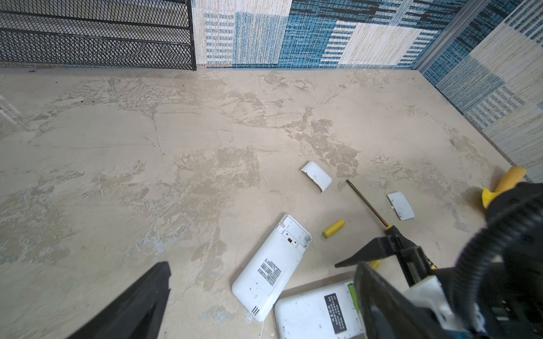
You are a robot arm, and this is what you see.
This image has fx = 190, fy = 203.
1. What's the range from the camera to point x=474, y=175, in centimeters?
Depth: 48.4 centimeters.
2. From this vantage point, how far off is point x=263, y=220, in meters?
About 0.302 meters.
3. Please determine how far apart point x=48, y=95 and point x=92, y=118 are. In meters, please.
Just about 0.096 meters.
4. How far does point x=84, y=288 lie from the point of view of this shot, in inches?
I'd say 8.3 inches.
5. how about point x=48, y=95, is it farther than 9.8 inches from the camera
yes
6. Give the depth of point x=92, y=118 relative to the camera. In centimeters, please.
About 31.3 centimeters.
